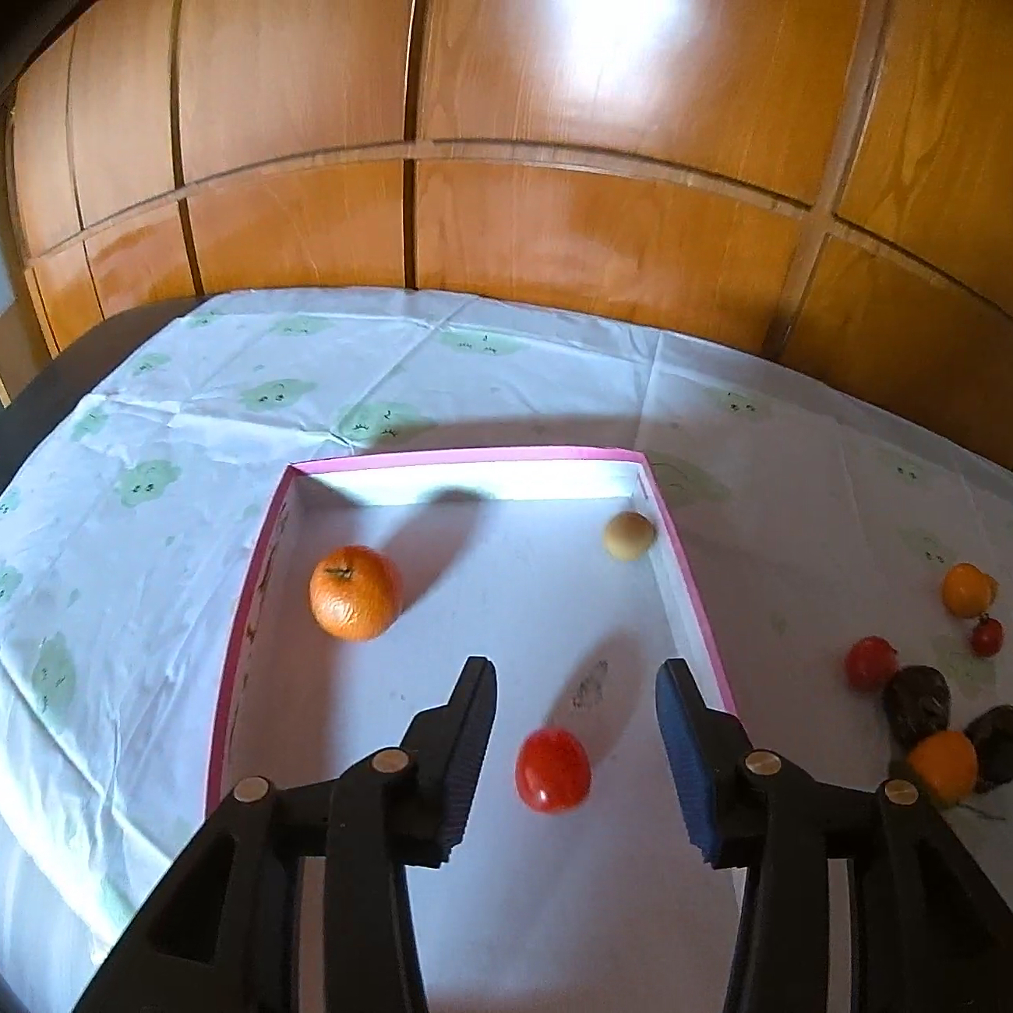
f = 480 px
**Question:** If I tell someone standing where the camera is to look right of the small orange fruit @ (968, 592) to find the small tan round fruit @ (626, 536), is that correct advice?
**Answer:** no

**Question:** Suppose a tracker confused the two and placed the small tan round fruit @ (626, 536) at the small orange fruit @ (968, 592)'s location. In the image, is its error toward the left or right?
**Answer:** right

